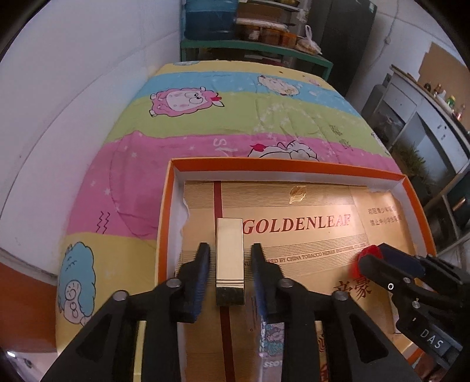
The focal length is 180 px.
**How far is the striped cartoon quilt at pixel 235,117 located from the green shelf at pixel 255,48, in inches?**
Estimated: 30.2 inches.

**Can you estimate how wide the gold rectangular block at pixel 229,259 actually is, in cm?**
Roughly 1.8 centimeters.

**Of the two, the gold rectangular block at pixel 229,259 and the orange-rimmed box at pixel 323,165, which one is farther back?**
The farther one is the orange-rimmed box.

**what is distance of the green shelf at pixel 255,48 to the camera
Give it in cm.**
That's 64.8 centimeters.

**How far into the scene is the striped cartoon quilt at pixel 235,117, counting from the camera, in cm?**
Its depth is about 22.7 centimeters.

